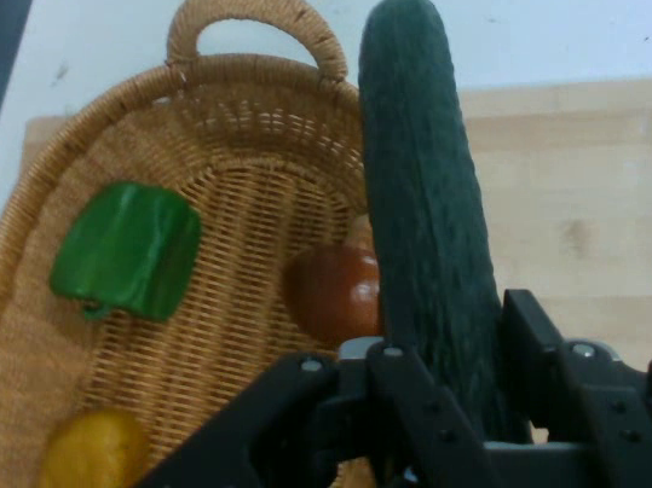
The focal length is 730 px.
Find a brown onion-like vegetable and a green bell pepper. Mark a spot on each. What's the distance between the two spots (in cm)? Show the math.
Brown onion-like vegetable: at (329, 282), depth: about 39.8 cm
Green bell pepper: at (127, 251), depth: about 43.2 cm
Gap in the image plane: about 12.0 cm
Depth gap = 43.2 - 39.8 = 3.4 cm
Straight-line distance = sqrt(gap in the image plane^2 + depth gap^2) = sqrt(12.0^2 + 3.4^2) = 12.5 cm
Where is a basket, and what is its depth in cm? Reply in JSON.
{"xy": [248, 134], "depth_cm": 49.0}
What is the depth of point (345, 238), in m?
0.456
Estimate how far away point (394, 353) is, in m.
0.132
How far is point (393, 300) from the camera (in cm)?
17.3
